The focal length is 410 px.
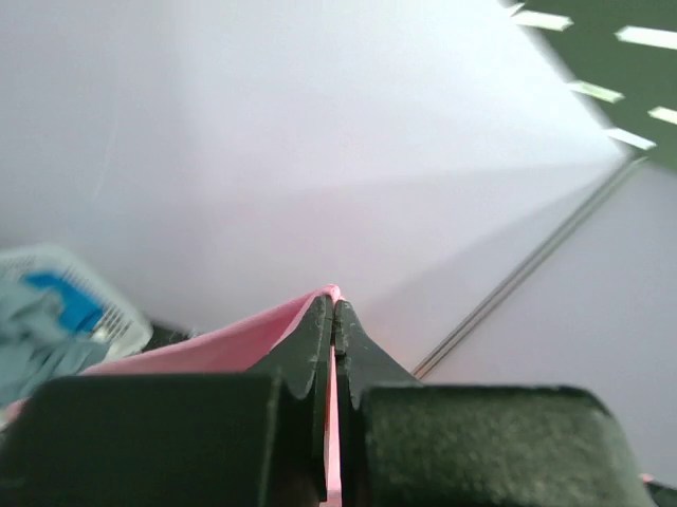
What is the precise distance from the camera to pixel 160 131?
69.3cm

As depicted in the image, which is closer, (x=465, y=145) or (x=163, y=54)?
(x=163, y=54)

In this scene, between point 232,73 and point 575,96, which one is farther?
point 575,96

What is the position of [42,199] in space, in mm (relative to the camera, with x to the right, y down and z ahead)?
(-515, -101, 707)

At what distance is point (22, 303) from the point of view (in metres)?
0.543

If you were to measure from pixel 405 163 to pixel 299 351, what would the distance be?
2.605 feet

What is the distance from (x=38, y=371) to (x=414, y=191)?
0.730 m

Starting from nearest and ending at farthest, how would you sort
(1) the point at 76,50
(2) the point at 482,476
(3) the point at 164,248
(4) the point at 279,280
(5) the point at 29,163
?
(2) the point at 482,476
(1) the point at 76,50
(5) the point at 29,163
(3) the point at 164,248
(4) the point at 279,280

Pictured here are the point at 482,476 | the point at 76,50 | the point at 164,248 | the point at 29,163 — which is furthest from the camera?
the point at 164,248

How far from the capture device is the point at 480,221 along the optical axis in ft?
3.226

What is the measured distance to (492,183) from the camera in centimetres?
92.8

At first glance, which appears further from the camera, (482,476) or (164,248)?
(164,248)

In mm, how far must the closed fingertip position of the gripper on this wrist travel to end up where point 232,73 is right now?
636

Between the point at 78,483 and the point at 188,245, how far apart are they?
85.0cm

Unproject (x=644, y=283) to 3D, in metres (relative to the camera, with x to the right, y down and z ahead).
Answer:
(0.660, 0.057, 0.883)

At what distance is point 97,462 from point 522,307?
1.169 metres

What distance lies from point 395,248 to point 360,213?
0.448ft

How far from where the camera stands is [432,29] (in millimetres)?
705

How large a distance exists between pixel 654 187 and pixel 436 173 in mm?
527

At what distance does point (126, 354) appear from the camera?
2.216 ft

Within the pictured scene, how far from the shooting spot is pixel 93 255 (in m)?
0.790

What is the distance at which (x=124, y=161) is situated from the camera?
705 millimetres

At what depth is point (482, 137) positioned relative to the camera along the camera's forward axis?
0.854 meters

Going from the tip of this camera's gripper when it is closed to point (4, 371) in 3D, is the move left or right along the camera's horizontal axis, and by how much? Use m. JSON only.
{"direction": "left", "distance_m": 0.436}

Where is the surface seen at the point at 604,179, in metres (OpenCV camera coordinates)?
(0.650, -0.193, 1.004)

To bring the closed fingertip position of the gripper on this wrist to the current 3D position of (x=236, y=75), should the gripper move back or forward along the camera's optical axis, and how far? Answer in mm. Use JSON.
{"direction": "forward", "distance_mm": 525}

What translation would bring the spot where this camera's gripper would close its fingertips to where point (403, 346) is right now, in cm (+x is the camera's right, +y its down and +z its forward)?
(18.3, 23.7, 103.1)
